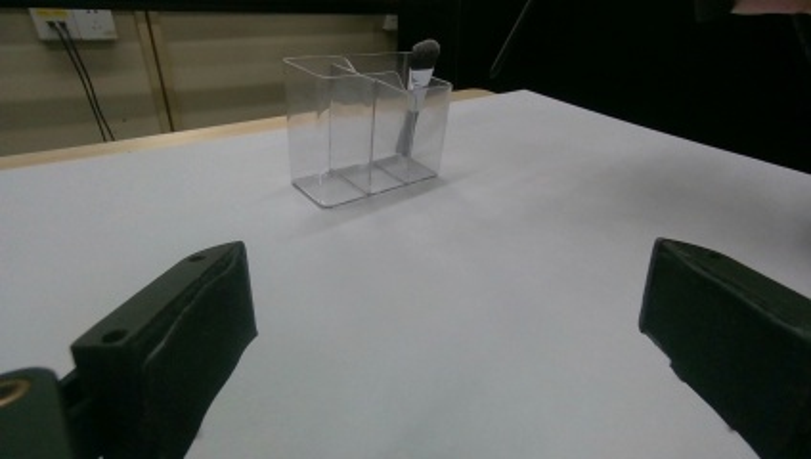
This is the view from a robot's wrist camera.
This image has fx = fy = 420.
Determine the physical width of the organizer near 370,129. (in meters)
Best guess: 0.133 meters.
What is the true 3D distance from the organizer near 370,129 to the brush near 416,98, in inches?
~1.9 inches
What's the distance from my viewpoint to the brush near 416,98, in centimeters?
I'd estimate 32.6 centimeters.
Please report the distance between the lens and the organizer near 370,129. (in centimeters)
I'd say 31.1 centimeters.
